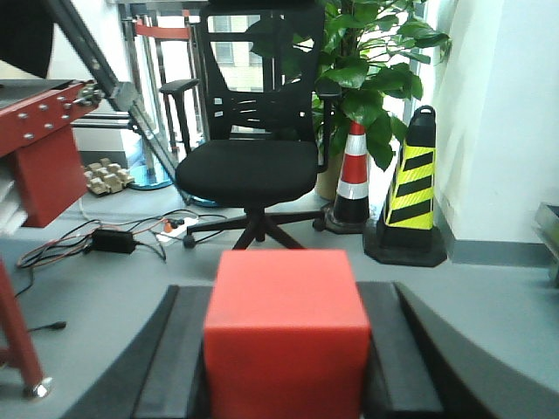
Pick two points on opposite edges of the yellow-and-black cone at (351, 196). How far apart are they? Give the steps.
Actual size ~ 40.3 cm
Opposite edges: (341, 233), (366, 147)
Size in pixels = sqrt((366 - 341)**2 + (233 - 147)**2) = 90 px
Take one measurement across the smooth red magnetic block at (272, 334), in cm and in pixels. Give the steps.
Actual size ~ 3.5 cm
Opposite edges: (204, 334), (370, 334)
Size in pixels = 370 - 204 = 166 px
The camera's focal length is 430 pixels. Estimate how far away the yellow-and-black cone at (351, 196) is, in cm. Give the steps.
Distance = focal length * actual size / size in pixels = 430 * 40.3 / 90 = 192.5 cm
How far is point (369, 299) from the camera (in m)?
0.106
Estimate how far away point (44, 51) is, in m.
1.263
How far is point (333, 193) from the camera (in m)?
2.181
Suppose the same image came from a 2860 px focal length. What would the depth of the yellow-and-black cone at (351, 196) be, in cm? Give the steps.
Distance = focal length * actual size / size in pixels = 2860 * 40.3 / 90 = 1280.6 cm
